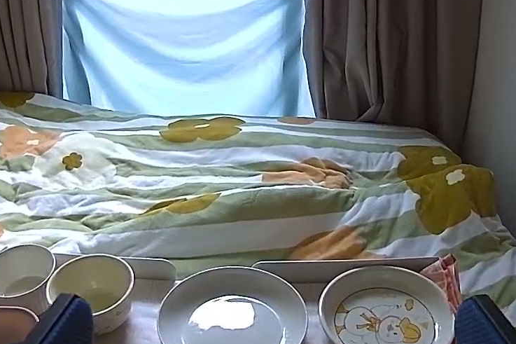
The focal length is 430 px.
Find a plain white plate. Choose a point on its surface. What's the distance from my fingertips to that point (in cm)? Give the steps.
Where the fingertips would meet: at (276, 292), depth ≈ 12.9 cm
Plain white plate: at (225, 322), depth ≈ 50.3 cm
Forward = object depth − fingertip depth = 50.3 − 12.9 = 37.4 cm
Right of the fingertips ≈ -5.8 cm
Down from the fingertips ≈ 14.5 cm
Straight-line distance = √(forward² + right² + down²) = √(37.4² + (-5.8)² + 14.5²) = 40.5 cm
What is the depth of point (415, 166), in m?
1.179
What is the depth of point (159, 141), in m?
1.280
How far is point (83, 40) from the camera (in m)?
1.589
